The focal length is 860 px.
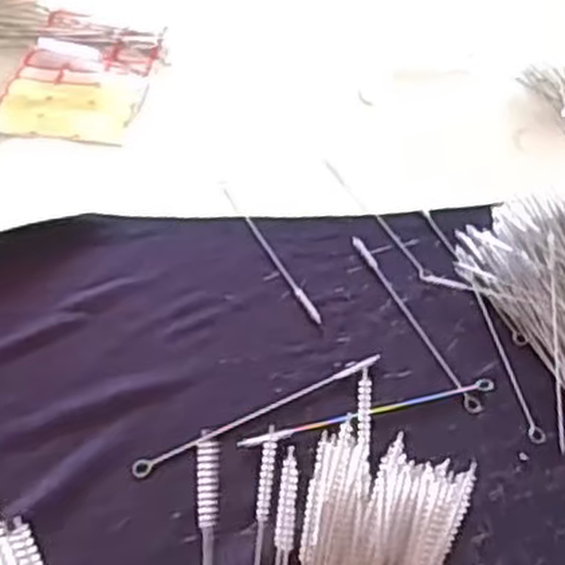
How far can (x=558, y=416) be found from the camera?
557mm

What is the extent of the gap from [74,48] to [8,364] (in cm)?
34.1

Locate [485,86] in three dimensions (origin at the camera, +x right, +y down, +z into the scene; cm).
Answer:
(19.2, -18.6, 79.3)

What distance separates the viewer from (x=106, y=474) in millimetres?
538

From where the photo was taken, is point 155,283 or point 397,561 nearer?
point 397,561

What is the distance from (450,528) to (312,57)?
1.856 feet

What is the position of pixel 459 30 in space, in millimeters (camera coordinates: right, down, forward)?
(179, -257, 847)

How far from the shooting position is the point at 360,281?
2.087 ft

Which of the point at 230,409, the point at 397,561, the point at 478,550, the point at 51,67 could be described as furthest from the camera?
the point at 51,67

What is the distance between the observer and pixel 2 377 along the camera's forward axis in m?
0.577

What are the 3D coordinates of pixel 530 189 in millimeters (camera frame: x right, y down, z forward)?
(194, -72, 658)

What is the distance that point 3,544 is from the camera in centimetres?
32.0

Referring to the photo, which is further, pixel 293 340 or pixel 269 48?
pixel 269 48

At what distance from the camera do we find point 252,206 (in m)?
0.682

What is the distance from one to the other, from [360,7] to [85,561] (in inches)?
24.61

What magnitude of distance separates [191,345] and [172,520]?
11.9 centimetres

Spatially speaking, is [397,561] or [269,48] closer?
[397,561]

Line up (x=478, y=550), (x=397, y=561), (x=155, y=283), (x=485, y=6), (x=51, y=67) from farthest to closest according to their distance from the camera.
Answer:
(x=485, y=6) > (x=51, y=67) > (x=155, y=283) > (x=478, y=550) > (x=397, y=561)

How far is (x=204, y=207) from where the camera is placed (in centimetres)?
67.8

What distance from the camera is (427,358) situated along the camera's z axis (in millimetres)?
591

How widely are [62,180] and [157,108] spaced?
0.364 feet

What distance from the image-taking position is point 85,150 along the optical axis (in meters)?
0.723

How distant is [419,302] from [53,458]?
0.259 meters
